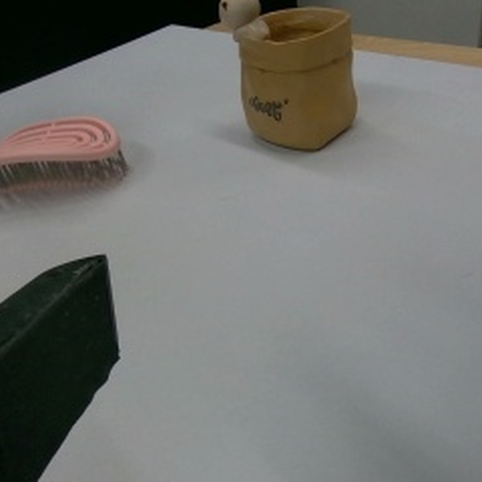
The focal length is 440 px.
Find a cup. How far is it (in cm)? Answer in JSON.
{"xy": [298, 79], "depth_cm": 27.5}
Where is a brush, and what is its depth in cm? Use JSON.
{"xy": [33, 155], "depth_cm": 30.5}
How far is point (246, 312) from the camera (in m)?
0.21
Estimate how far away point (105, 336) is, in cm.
8.6
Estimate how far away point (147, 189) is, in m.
0.31
